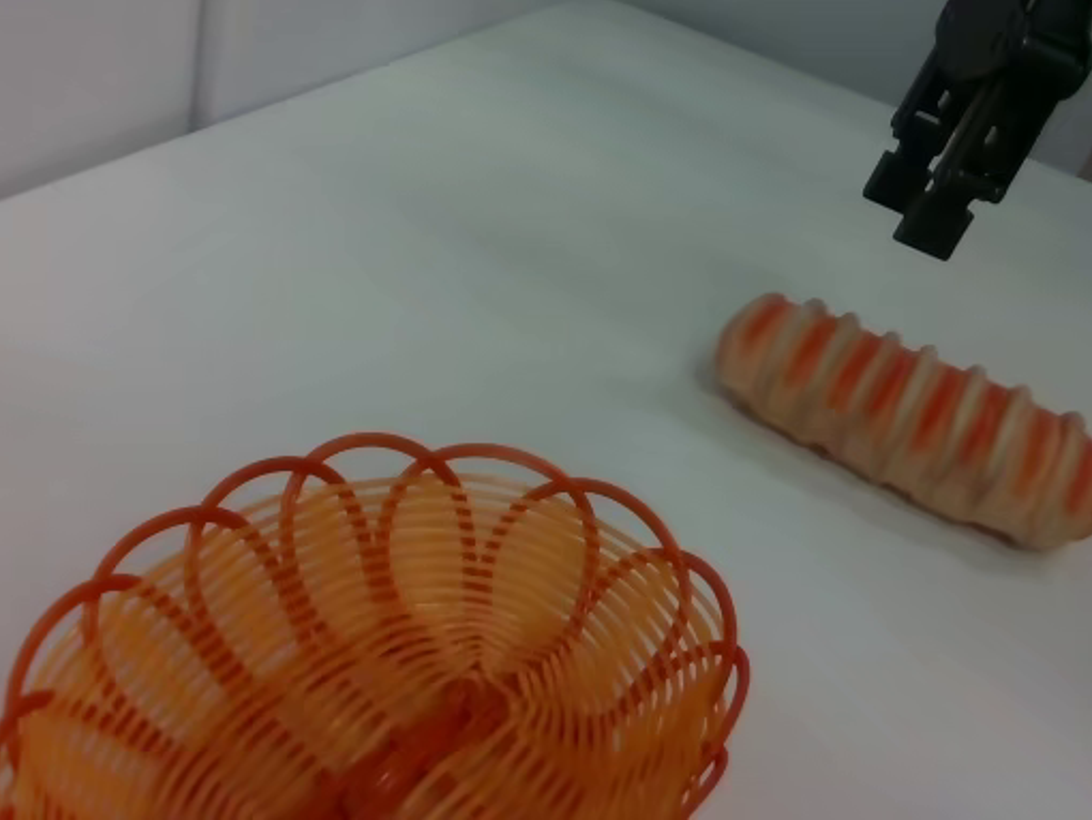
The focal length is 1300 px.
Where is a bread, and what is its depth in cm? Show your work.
Pixel: (951, 439)
Edge pixels: (889, 484), (941, 362)
Size in the image = √((941 − 889)² + (484 − 362)²) = 133 px
Physical size ≈ 4.5 cm
Depth = focal length × physical size ÷ size in the image = 1300 × 4.5 ÷ 133 = 44.0 cm
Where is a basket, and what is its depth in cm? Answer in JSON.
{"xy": [437, 639], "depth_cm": 33.5}
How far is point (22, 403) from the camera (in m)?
0.393
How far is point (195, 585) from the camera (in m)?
0.303
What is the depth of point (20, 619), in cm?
32.4
